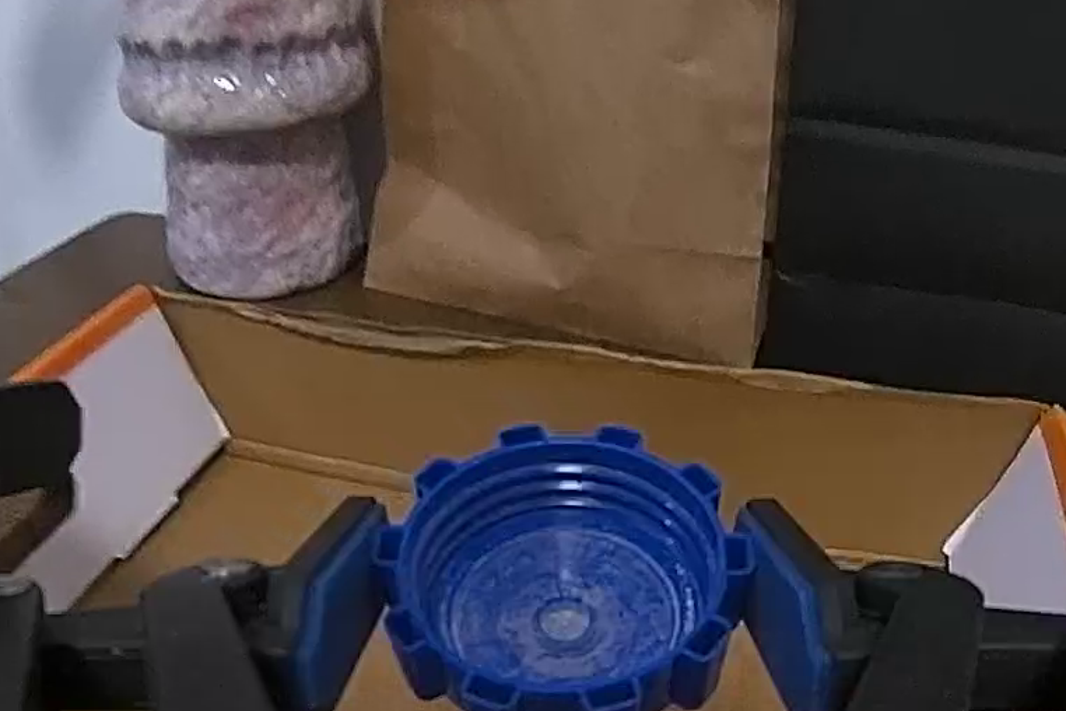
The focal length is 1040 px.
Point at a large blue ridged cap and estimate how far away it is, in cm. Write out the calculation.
Position in the image: (563, 582)
Edge pixels: (384, 587), (744, 593)
Apparent span = sqrt((744 - 384)^2 + (593 - 587)^2) = 360 px
Physical span ≈ 4.5 cm
Depth = focal length * physical span / apparent span = 1040 * 4.5 / 360 = 13.0 cm
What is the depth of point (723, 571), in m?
0.127
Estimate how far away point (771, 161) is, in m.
0.454
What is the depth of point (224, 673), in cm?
7.6
